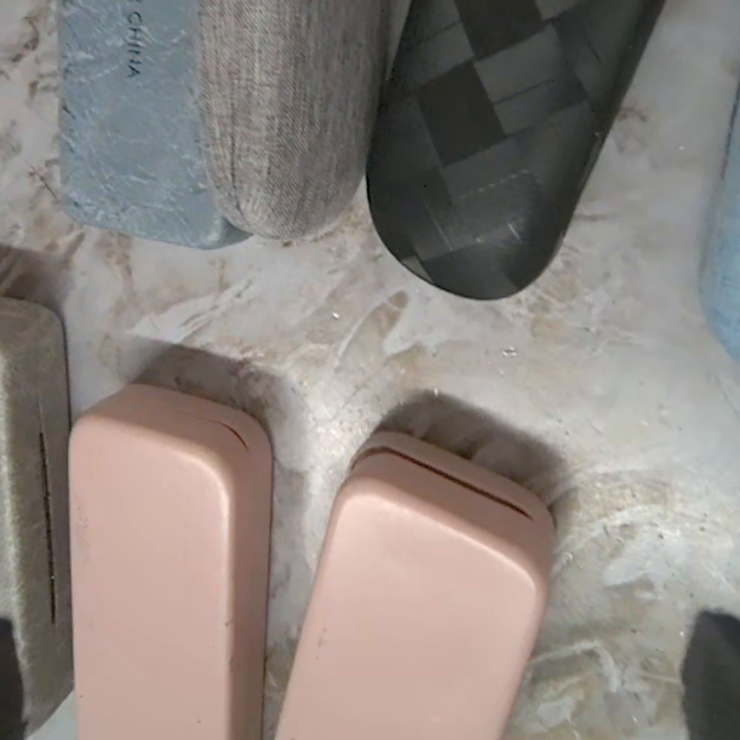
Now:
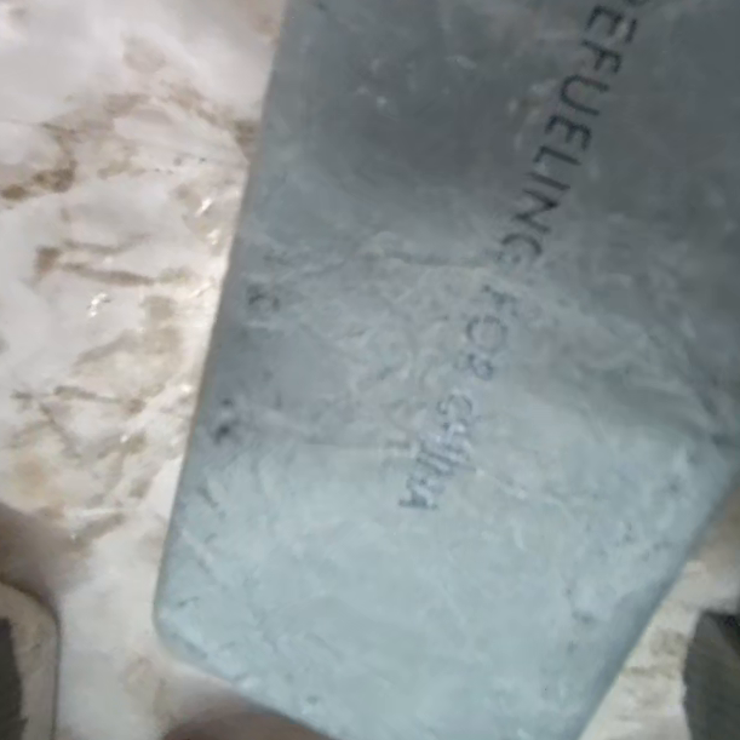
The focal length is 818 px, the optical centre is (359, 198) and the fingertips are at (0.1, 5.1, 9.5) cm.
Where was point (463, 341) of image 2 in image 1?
out of view
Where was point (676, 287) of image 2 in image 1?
out of view
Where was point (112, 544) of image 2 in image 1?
[80, 256]
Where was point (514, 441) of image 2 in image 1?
[155, 25]
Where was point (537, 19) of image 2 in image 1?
out of view
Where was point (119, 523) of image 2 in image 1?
[82, 239]
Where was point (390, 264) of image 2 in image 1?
out of view
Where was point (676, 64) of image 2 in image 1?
out of view
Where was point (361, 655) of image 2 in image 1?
[133, 169]
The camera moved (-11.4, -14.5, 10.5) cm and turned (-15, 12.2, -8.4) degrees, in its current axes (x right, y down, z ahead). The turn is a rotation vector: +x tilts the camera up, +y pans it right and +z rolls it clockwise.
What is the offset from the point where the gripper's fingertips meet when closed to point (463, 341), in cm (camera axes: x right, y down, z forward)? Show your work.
Match in image 1: out of view, so can't triangulate
Depth by eye ≈ 9.4 cm
Right of the camera = (x − centre x) × depth / focal length = (463 − 359) × 9.4 / 818 = 1.2 cm
Down from the camera = (y − centre y) × depth / focal length = (341 − 198) × 9.4 / 818 = 1.6 cm
Offset = (right, down, depth) − fingertips = (1.2, 1.6, 9.4) − (0.1, 5.1, 9.5) = (1.1, -3.5, -0.1) cm
Between the fingers? no
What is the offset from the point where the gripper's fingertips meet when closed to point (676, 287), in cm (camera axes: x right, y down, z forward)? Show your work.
Match in image 1: out of view, so can't triangulate
Depth by eye ≈ 8.5 cm
Right of the camera = (x − centre x) × depth / focal length = (676 − 359) × 8.5 / 818 = 3.3 cm
Down from the camera = (y − centre y) × depth / focal length = (287 − 198) × 8.5 / 818 = 0.9 cm
Offset = (right, down, depth) − fingertips = (3.3, 0.9, 8.5) − (0.1, 5.1, 9.5) = (3.2, -4.2, -1.0) cm
Between the fingers? no
